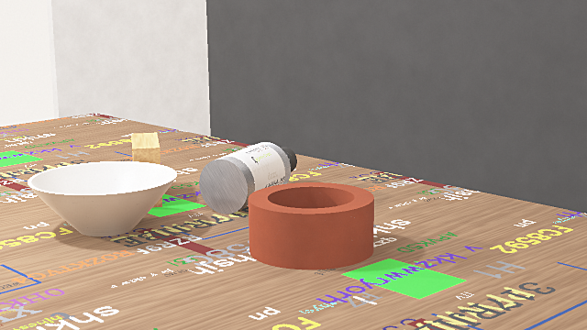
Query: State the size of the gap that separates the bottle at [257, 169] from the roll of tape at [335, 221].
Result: 7 cm
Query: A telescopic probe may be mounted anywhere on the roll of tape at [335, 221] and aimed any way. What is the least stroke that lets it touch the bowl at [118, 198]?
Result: 8 cm
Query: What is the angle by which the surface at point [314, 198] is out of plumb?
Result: 0°
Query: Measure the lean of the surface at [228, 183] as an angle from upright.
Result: 0°
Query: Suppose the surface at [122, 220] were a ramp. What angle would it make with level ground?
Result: 47°
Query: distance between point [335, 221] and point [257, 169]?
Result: 20 cm
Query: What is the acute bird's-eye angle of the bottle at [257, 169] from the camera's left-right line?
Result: 63°
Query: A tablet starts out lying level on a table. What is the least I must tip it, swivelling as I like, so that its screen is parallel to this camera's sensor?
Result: 77°
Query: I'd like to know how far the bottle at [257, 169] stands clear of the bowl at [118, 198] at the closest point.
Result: 4 cm
